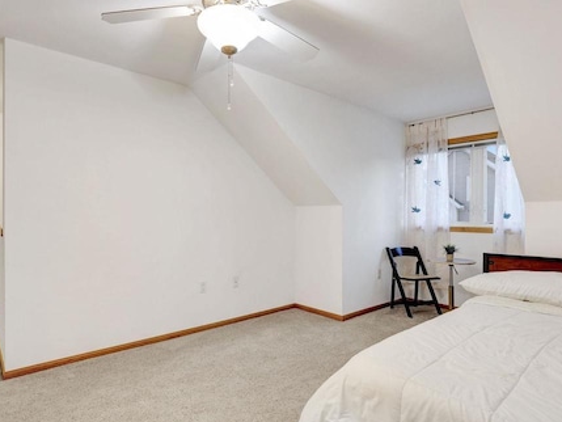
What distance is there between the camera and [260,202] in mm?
3768

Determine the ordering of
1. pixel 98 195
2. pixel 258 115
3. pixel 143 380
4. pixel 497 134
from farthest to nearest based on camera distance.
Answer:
pixel 497 134 > pixel 258 115 > pixel 98 195 > pixel 143 380

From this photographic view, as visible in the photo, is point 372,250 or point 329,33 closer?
point 329,33

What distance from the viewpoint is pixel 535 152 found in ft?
8.40

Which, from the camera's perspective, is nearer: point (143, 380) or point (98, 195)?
point (143, 380)

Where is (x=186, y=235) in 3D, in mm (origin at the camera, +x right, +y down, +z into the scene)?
(-871, 223, 3141)

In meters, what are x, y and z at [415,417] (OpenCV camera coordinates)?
(0.40, 0.63, 1.09)

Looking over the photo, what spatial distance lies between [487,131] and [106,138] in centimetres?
370

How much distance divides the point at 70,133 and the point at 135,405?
1913mm

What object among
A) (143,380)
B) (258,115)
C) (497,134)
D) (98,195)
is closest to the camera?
(143,380)

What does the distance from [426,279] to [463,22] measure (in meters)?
2.51

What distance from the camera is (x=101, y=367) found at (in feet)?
7.82

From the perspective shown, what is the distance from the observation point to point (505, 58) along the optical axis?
2.08 m

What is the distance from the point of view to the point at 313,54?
2.09m

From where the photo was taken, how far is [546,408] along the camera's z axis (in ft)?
3.34

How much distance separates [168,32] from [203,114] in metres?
1.11

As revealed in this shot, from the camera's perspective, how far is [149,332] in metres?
2.87

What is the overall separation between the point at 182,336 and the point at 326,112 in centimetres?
252

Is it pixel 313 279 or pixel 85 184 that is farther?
pixel 313 279

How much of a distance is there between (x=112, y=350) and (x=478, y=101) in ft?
13.2

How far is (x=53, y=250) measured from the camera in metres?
2.39

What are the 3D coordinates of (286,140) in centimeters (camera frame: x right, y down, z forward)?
(3, -64, 325)

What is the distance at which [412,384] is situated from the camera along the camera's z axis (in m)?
1.14
